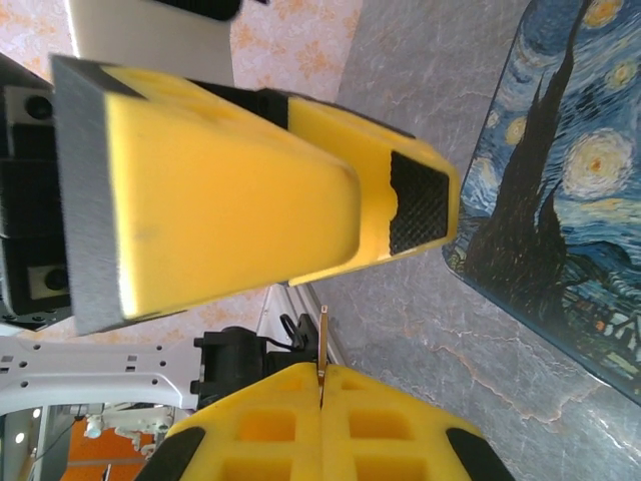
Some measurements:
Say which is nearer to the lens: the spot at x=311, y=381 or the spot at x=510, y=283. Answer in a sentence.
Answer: Of the spot at x=311, y=381 and the spot at x=510, y=283, the camera is closer to the spot at x=311, y=381.
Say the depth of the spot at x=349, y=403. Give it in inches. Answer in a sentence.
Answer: The spot at x=349, y=403 sits 2.8 inches from the camera.
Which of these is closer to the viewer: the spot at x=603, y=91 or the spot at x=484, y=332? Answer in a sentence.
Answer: In the comparison between the spot at x=603, y=91 and the spot at x=484, y=332, the closer to the camera is the spot at x=603, y=91.
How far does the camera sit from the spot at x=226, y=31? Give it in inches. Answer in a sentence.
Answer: The spot at x=226, y=31 appears at a camera distance of 5.0 inches.
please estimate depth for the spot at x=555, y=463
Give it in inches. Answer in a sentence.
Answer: As far as I can tell, the spot at x=555, y=463 is 7.9 inches from the camera.
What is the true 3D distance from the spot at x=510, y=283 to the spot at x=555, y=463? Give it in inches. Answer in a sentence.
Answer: Between the spot at x=510, y=283 and the spot at x=555, y=463, the distance is 4.7 inches.
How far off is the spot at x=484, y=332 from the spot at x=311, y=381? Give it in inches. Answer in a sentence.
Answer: Measured point to point, the spot at x=311, y=381 and the spot at x=484, y=332 are 8.2 inches apart.
